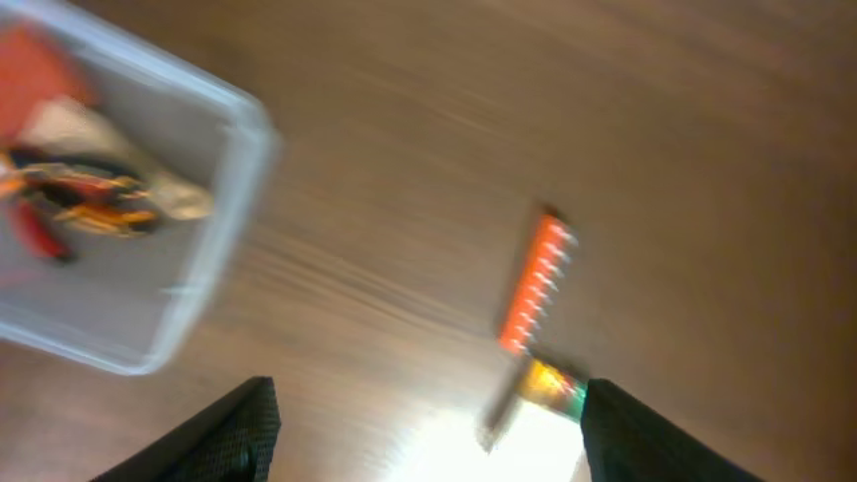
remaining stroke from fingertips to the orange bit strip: 26.1 centimetres
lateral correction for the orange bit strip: right
